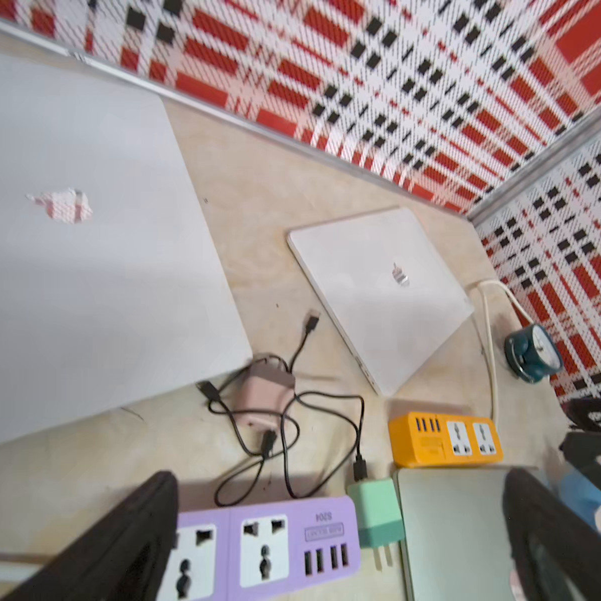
Up or down, and how much, to bring the fingers in line with the charger at pixel <374, 514> in the wrist camera picture?
down: 193 mm
Looking down the gripper's axis, how far ahead of the tips is the charger at pixel <374, 514>?
113 mm
Horizontal alignment with the charger at pixel <374, 514> requires moving which way, left or right?
right
